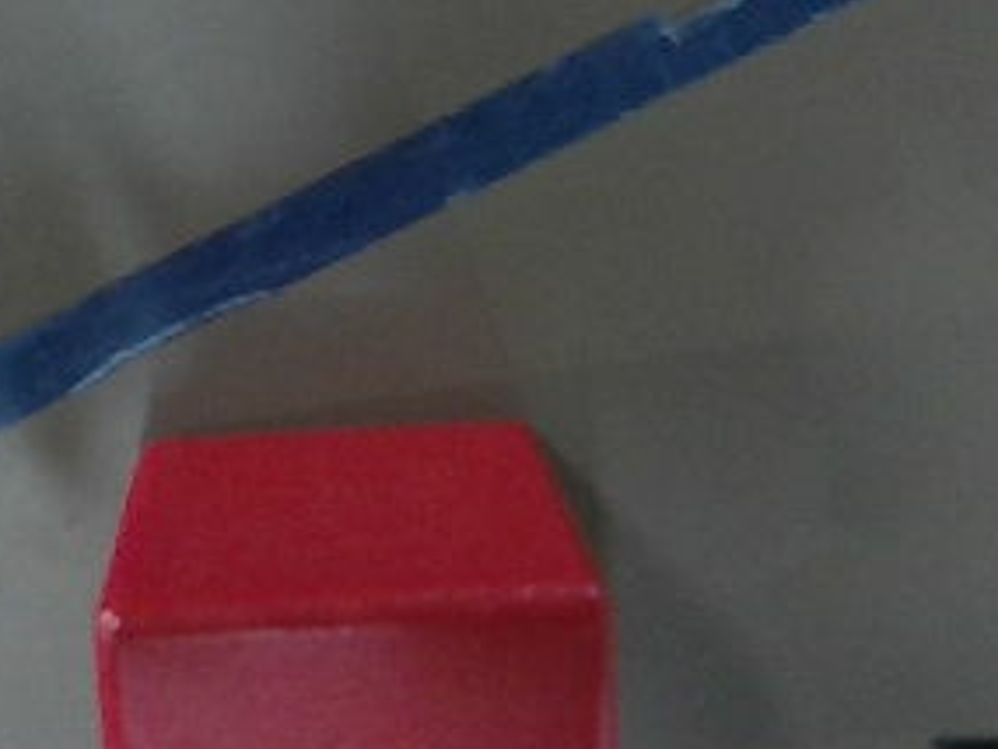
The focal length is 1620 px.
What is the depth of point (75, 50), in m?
0.19
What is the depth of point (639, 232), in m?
0.19
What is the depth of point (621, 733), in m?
0.20
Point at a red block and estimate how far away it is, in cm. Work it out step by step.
Location: (358, 617)
Edge pixels: (106, 729), (611, 729)
Span in pixels = 611 - 106 = 505 px
Actual span ~ 4.7 cm
Depth = focal length * actual span / span in pixels = 1620 * 4.7 / 505 = 15.1 cm
